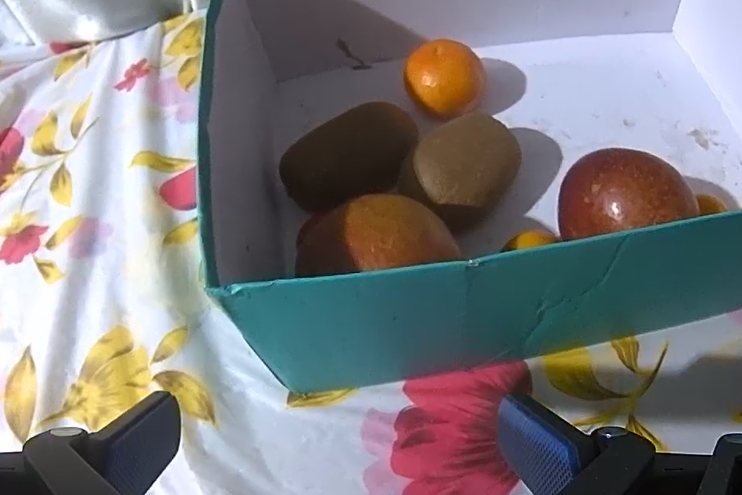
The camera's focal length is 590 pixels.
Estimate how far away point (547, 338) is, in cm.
22.9
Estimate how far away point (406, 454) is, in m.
0.243
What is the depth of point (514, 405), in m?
0.127
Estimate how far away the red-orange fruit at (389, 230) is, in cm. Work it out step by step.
Real size ≈ 5.9 cm
Opposite edges: (298, 240), (445, 224)
Apparent size = √((445 − 298)² + (240 − 224)²) = 148 px
Depth = focal length × real size / apparent size = 590 × 5.9 / 148 = 23.5 cm
